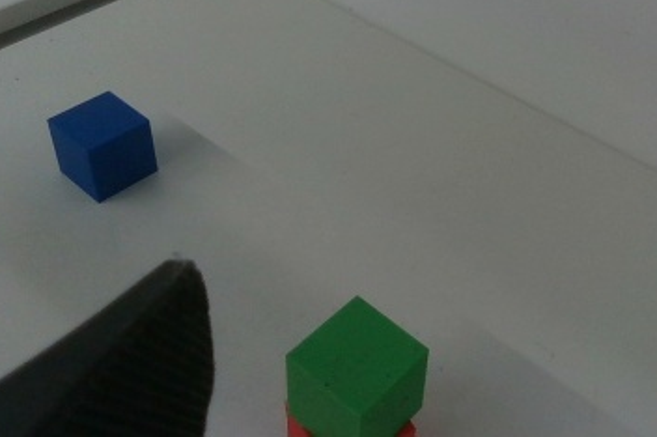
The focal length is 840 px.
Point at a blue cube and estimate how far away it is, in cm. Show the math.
Pixel: (101, 137)
Opposite edges: (60, 168), (148, 123)
Apparent size = sqrt((148 - 60)^2 + (168 - 123)^2) = 99 px
Actual size ≈ 7.4 cm
Distance from the camera = focal length * actual size / apparent size = 840 * 7.4 / 99 = 62.8 cm
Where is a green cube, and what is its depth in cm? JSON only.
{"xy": [359, 363], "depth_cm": 40.4}
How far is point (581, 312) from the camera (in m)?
0.558
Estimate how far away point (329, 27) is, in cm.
79.0
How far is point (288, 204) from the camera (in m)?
0.613
